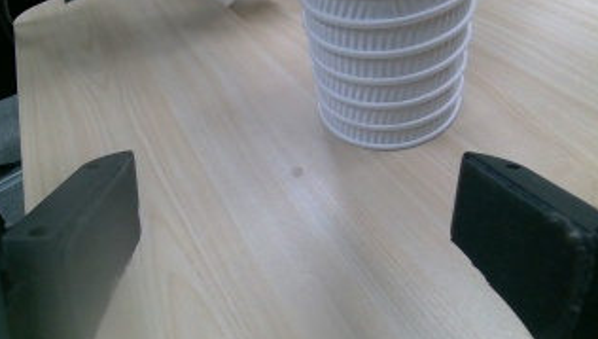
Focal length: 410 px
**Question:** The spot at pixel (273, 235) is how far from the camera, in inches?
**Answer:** 8

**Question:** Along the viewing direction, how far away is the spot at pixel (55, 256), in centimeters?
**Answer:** 6

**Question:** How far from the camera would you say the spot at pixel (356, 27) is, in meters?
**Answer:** 0.17

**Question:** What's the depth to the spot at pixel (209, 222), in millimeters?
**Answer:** 211

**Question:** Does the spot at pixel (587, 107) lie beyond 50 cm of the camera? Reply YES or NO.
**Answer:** NO

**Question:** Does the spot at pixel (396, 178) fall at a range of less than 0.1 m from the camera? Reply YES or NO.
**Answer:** NO

